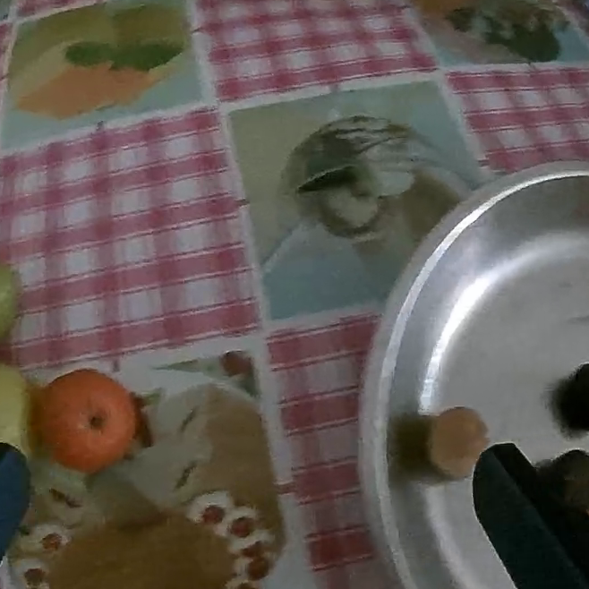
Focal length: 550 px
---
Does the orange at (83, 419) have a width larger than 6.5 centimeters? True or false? false
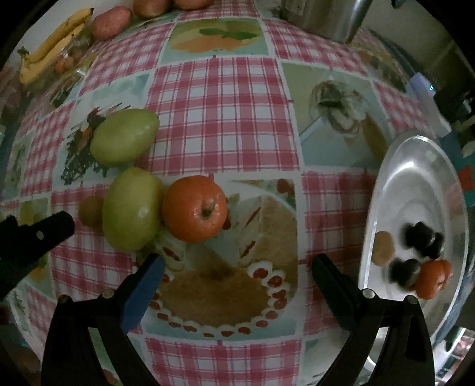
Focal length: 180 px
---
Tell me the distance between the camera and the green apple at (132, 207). 8.5 centimeters
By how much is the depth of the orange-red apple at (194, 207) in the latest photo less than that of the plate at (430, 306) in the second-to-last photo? 11.1 centimeters
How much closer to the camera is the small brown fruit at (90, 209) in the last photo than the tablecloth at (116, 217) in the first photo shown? 15.3 centimeters
